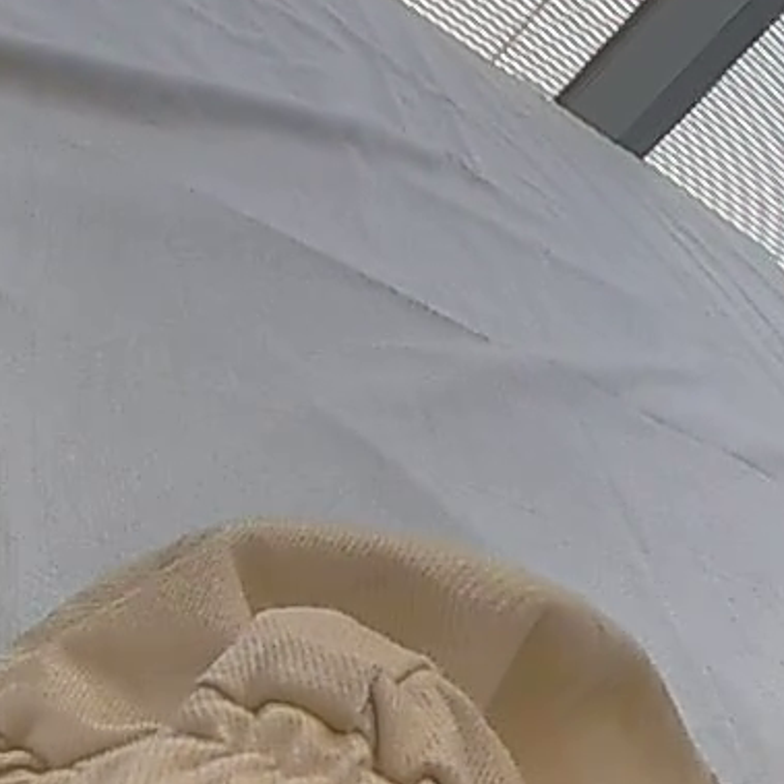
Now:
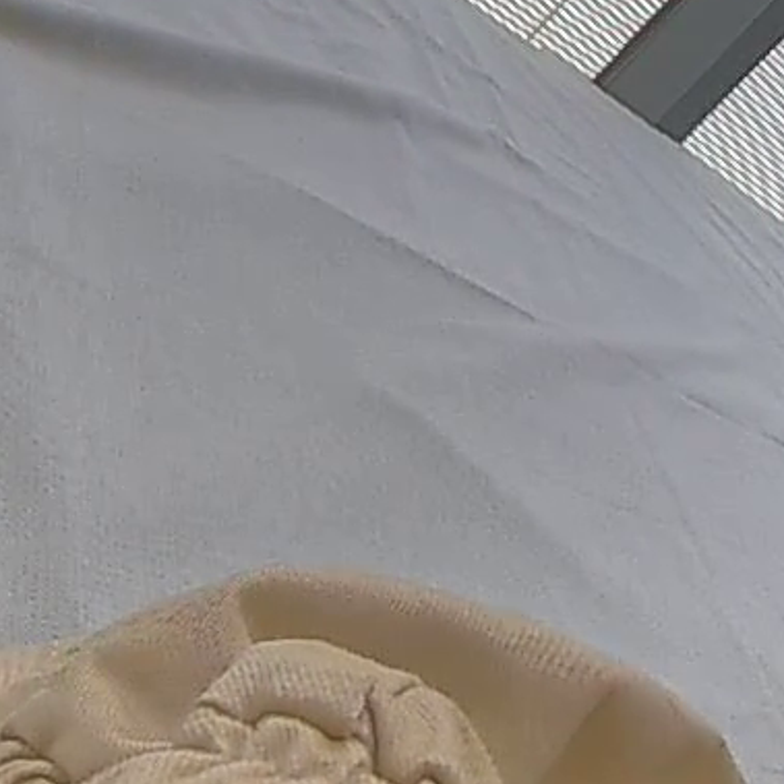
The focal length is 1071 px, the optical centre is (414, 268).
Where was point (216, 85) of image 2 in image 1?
[167, 113]
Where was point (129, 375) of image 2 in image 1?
[74, 405]
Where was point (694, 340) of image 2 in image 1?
[651, 357]
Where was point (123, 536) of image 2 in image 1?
[66, 565]
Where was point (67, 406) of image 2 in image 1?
[12, 437]
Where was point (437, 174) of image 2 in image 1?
[391, 197]
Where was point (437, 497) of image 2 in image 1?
[384, 520]
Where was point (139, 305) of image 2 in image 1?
[86, 335]
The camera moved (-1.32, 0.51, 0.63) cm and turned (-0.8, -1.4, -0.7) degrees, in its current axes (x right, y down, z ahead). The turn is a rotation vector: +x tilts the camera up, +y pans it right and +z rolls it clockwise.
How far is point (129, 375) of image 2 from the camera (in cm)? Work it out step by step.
Match in image 1: (74, 405)
Lens distortion: too large to triangulate
Estimated depth ≈ 38.5 cm
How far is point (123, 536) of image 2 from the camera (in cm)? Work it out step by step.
Match in image 1: (66, 565)
Lens distortion: too large to triangulate
Estimated depth ≈ 32.8 cm
